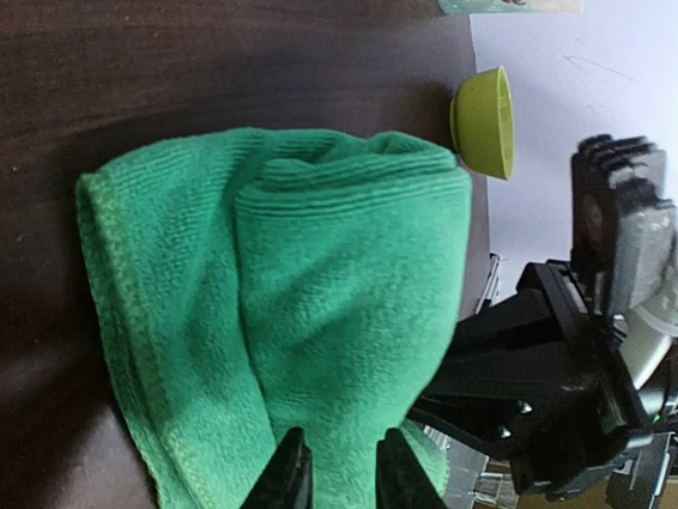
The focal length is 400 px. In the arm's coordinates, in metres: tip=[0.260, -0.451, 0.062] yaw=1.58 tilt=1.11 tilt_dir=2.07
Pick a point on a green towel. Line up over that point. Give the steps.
Green towel: pixel (276, 272)
Going straight down, the gripper lands at: (249, 416)
Gap right in the picture ≈ -0.002 m
Gap up in the picture ≈ 0.044 m
Picture right, in the arm's axes = (cos(yaw), sin(yaw)) = (cos(1.58), sin(1.58)) = (-0.009, 1.000)
Picture up, in the arm's axes = (-sin(yaw), cos(yaw)) = (-1.000, -0.009)
Move = gap right × picture right + gap up × picture up = -0.002 × (-0.009, 1.000) + 0.044 × (-1.000, -0.009) = (-0.044, -0.002) m
Goal = tip + move = (0.260, -0.451) + (-0.044, -0.002) = (0.216, -0.453) m
Length of the move = √((-0.044)² + (-0.002)²) = 0.044 m
Lined up before the move (within 0.02 m)? 0.044 ≥ 0.02, so no
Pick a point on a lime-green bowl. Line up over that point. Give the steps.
Lime-green bowl: pixel (480, 105)
Going straight down, the gripper lands at: (249, 416)
Gap right in the picture ≈ 0.260 m
Gap up in the picture ≈ 0.172 m
Picture right, in the arm's axes = (cos(yaw), sin(yaw)) = (cos(1.58), sin(1.58)) = (-0.009, 1.000)
Picture up, in the arm's axes = (-sin(yaw), cos(yaw)) = (-1.000, -0.009)
Move = gap right × picture right + gap up × picture up = 0.260 × (-0.009, 1.000) + 0.172 × (-1.000, -0.009) = (-0.174, 0.258) m
Goal = tip + move = (0.260, -0.451) + (-0.174, 0.258) = (0.086, -0.193) m
Length of the move = √((-0.174)² + 0.258²) = 0.311 m
Lined up before the move (within 0.02 m)? 0.311 ≥ 0.02, so no
